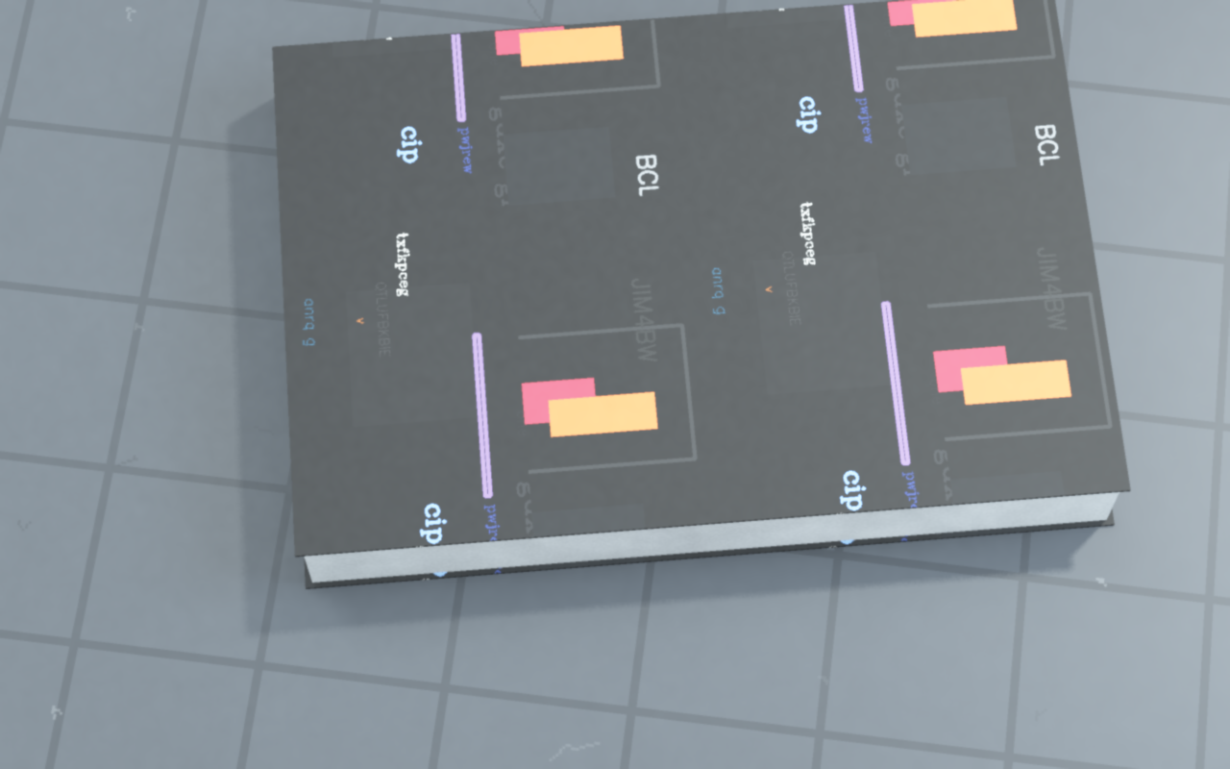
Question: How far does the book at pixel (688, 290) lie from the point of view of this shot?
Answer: 0.808 m.

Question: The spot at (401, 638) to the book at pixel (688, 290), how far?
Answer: 0.122 m.

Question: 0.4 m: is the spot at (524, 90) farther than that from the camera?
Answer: Yes.

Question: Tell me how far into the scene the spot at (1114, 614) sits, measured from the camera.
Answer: 0.805 m.

